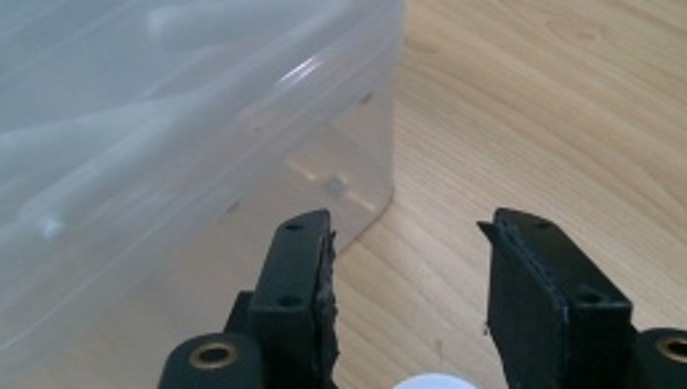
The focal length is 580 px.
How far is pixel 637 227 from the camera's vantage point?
0.254 m

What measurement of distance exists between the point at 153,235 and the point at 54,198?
0.028 meters

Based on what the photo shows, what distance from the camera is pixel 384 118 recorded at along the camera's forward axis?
0.224 metres

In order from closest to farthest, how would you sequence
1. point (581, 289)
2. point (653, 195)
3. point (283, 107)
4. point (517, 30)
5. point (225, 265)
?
point (581, 289), point (283, 107), point (225, 265), point (653, 195), point (517, 30)

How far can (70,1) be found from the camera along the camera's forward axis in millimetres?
120

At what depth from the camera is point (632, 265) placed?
24.4 cm

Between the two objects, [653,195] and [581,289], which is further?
[653,195]

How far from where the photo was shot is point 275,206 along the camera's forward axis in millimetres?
201

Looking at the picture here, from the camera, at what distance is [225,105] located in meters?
0.156

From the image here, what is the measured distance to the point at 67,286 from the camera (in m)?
0.143

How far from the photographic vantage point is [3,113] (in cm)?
12.0

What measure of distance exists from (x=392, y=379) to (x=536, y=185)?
0.116 m

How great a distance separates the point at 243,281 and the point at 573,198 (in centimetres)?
15.5

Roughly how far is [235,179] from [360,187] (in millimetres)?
82

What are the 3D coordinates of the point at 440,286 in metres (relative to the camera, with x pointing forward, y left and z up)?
(0.247, -0.042, -0.040)

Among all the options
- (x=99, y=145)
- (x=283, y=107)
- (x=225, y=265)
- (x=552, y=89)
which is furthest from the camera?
(x=552, y=89)

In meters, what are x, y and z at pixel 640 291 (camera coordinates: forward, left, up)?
(0.237, -0.125, -0.041)

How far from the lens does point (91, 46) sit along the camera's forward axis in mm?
128

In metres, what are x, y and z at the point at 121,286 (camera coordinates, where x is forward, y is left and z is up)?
(0.155, 0.059, -0.025)

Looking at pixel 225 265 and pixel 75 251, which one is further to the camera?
pixel 225 265

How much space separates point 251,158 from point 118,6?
5.5 centimetres

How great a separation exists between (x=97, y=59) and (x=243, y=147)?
47 millimetres

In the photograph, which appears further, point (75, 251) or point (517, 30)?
point (517, 30)
